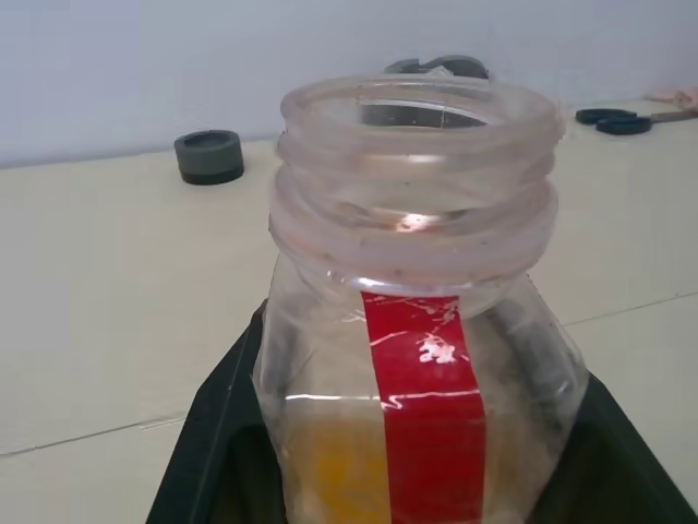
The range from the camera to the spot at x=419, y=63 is 52 cm.
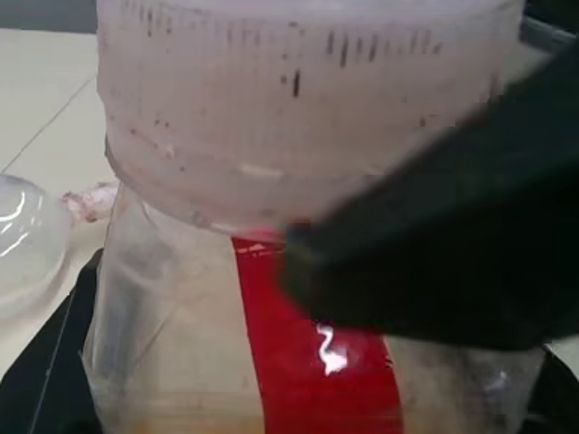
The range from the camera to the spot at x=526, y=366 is 7 cm.
